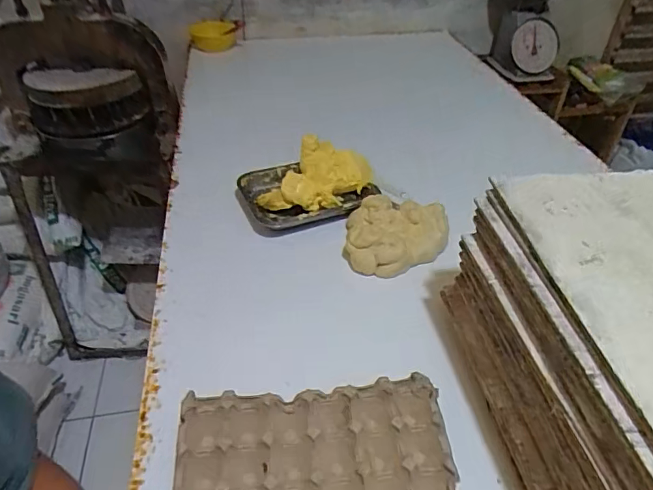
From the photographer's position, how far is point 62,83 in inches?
52.94

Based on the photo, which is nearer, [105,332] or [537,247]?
[537,247]

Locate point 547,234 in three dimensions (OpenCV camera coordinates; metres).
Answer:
(0.245, -0.011, 0.518)

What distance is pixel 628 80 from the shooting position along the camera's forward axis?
6.497 ft

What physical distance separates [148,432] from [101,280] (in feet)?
4.57

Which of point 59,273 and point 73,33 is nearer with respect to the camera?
point 73,33

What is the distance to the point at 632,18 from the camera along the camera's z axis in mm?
1942

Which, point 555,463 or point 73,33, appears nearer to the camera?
point 555,463

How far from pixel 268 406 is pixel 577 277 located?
384 millimetres

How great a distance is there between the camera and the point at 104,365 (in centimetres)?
161.8

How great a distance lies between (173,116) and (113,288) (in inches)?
31.33

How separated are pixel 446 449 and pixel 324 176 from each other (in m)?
0.58

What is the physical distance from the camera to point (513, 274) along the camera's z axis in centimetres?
51.7

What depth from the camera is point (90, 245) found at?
69.93 inches

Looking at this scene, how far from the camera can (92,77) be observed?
1320 millimetres

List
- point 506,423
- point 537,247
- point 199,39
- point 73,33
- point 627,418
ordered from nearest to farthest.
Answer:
point 627,418 < point 537,247 < point 506,423 < point 73,33 < point 199,39

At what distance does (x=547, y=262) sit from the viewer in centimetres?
47.7

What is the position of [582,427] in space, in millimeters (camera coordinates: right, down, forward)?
(228, 163, 415)

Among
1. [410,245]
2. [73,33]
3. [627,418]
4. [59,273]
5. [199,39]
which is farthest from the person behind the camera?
[199,39]

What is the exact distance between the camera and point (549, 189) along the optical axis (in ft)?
1.87

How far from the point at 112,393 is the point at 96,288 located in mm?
423

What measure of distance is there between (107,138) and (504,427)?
1.24 meters

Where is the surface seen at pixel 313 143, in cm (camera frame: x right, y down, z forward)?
(-2.9, -21.7, 99.8)
